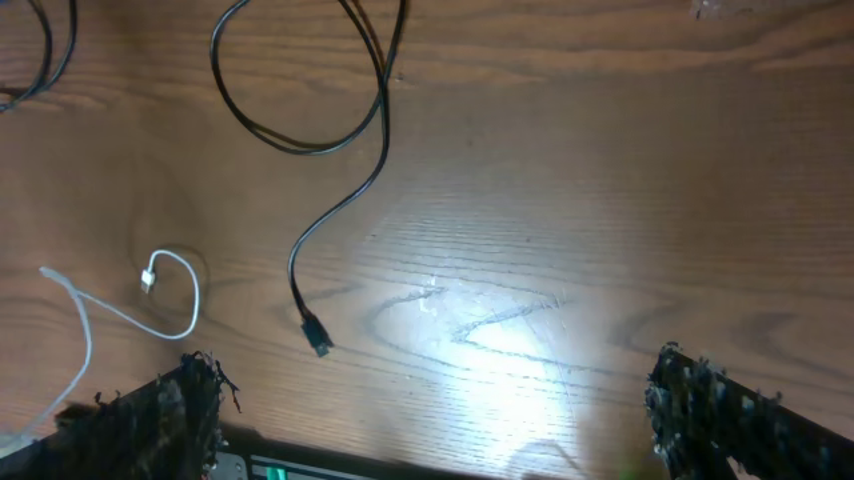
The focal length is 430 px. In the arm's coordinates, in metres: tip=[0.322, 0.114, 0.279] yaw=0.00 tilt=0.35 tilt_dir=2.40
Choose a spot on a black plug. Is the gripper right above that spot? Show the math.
Black plug: pixel (312, 327)
Going straight down, the gripper lands at: (512, 216)
Error right in the picture ≈ -0.194 m
Error up in the picture ≈ -0.124 m
Picture right, in the arm's axes = (cos(yaw), sin(yaw)) = (cos(0.00), sin(0.00)) = (1.000, 0.000)
Picture up, in the arm's axes = (-sin(yaw), cos(yaw)) = (0.000, 1.000)
Move = error right × picture right + error up × picture up = -0.194 × (1.000, 0.000) + (-0.124) × (0.000, 1.000) = (-0.194, -0.124) m
New position = tip + move = (0.322, 0.114) + (-0.194, -0.124) = (0.128, -0.010) m
Length of the move = √((-0.194)² + (-0.124)²) = 0.230 m
Lined up (within 0.02 m)? 0.230 ≥ 0.02, so no
